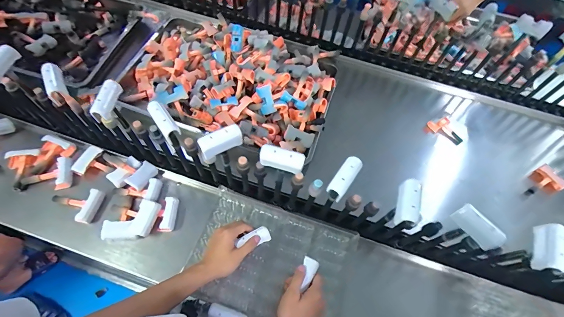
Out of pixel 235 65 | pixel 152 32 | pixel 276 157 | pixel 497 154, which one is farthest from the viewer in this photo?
pixel 497 154

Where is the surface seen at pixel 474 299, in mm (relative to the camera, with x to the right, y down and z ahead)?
(426, 311, 660)

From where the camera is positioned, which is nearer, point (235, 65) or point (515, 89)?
point (235, 65)

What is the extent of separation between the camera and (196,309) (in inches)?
24.21

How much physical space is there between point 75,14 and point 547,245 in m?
1.443

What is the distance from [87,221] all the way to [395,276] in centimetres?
73.0

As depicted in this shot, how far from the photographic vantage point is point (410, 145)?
36.91 inches

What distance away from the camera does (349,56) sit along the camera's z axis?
1.036 m

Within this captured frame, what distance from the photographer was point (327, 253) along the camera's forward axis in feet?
2.210

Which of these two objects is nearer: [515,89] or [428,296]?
[428,296]

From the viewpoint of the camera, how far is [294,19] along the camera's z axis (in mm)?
1041

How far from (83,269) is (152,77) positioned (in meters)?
1.176

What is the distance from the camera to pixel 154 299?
1.720 feet

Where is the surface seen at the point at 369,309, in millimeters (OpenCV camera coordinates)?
(202, 350, 692)

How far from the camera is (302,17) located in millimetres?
1027

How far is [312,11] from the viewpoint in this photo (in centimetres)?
102.6

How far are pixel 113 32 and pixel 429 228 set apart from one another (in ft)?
3.779

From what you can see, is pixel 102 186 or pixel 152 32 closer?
pixel 102 186

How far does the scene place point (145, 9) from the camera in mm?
1057

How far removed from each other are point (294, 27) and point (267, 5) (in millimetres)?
145

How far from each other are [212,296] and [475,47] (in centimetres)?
102.1

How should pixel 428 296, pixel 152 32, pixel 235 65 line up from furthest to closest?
pixel 152 32 > pixel 235 65 > pixel 428 296

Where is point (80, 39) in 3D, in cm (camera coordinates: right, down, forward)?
(-68.1, -40.4, 101.2)
